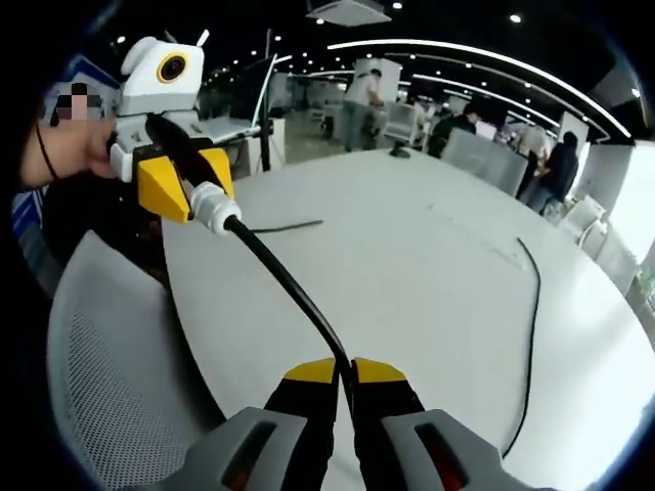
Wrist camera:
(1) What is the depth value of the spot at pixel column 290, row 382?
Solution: Estimated at 0.076 metres.
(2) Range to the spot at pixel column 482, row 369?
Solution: Looks like 0.210 metres.
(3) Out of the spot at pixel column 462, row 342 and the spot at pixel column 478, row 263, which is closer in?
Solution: The spot at pixel column 462, row 342 is closest.
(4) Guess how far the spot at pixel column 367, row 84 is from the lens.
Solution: Close to 2.623 metres.
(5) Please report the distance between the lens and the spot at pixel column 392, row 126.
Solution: Maybe 2.564 metres.
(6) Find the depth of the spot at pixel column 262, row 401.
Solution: Close to 0.180 metres.
